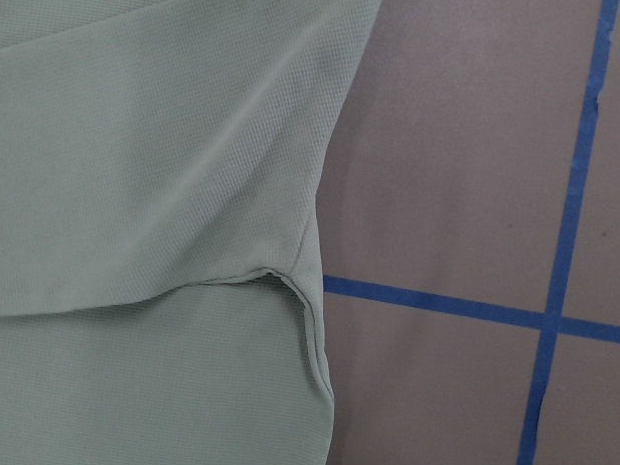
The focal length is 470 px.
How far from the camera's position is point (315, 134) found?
26.3 cm

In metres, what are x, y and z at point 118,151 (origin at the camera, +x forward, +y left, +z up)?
(0.272, 0.112, 0.047)

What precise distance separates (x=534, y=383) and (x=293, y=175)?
0.187 meters

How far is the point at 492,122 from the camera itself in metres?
0.273

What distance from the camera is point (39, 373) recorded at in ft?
0.900

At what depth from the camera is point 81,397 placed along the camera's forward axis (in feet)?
0.899

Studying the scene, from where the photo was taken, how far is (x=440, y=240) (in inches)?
10.78

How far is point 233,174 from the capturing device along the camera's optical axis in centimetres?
26.4

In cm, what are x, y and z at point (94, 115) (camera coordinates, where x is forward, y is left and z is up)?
(27.3, 12.6, 6.9)

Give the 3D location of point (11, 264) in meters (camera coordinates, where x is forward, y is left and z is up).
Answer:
(0.274, 0.175, -0.019)

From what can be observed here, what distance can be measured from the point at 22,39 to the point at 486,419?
0.354 metres

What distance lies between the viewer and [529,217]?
27.3cm

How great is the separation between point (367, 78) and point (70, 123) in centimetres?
17.7

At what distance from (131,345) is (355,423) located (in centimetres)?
13.9

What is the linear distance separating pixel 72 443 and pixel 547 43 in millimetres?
366

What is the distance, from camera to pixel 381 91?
0.275 m

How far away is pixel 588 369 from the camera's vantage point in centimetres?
27.3

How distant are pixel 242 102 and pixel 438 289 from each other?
15.8cm
